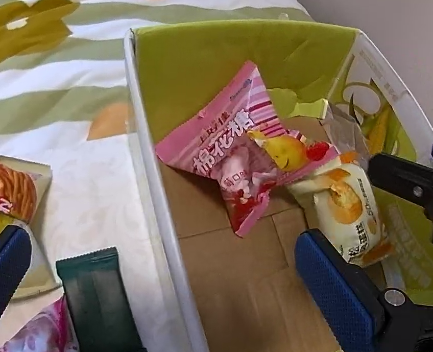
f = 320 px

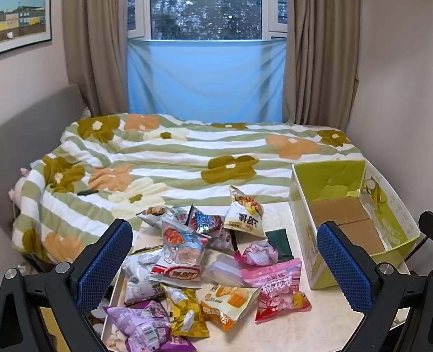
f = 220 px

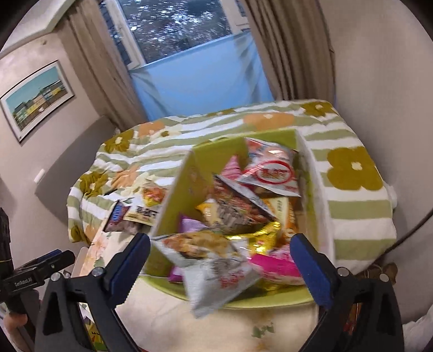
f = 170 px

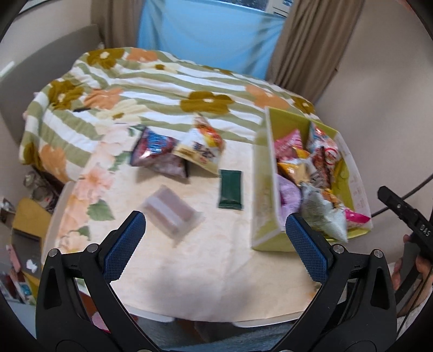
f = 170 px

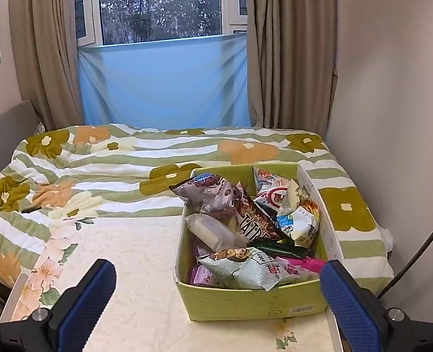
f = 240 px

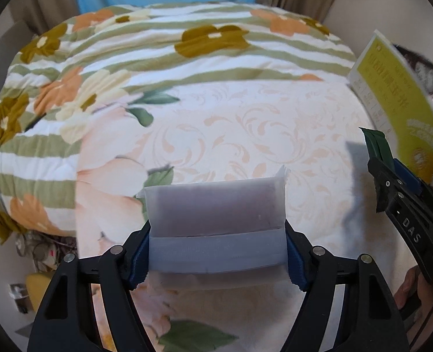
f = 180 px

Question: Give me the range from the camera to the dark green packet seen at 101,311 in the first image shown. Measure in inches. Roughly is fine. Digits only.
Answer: 9

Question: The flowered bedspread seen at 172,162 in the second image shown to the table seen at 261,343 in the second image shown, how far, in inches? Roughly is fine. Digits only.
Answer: 37

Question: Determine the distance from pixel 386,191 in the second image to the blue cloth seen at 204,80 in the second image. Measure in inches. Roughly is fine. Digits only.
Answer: 58

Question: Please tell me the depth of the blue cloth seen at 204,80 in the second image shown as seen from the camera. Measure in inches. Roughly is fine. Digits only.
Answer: 62

